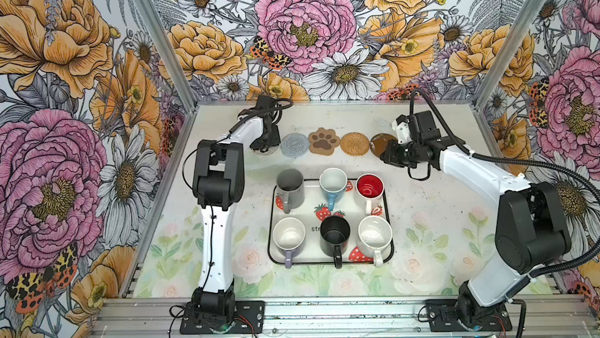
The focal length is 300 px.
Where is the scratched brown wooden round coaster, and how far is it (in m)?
(379, 142), 1.120 m
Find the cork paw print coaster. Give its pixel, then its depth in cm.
(321, 142), 111.9 cm
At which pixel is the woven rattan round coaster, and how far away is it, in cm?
(355, 144), 111.2 cm
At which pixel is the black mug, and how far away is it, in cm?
(334, 231), 87.9 cm
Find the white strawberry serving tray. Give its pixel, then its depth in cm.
(299, 236), 87.2 cm
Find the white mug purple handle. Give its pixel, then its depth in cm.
(289, 233), 86.9 cm
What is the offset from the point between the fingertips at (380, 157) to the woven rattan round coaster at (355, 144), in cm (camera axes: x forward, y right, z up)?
18.1, -5.7, 3.0
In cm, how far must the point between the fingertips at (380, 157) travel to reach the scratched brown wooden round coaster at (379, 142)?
19.5
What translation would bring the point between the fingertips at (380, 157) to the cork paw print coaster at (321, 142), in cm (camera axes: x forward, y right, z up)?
18.8, -18.4, 3.8
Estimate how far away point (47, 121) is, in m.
0.620
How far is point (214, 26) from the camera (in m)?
1.025
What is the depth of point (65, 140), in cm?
66.3
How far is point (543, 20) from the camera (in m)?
0.935
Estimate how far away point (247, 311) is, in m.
0.756
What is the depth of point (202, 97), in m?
1.275
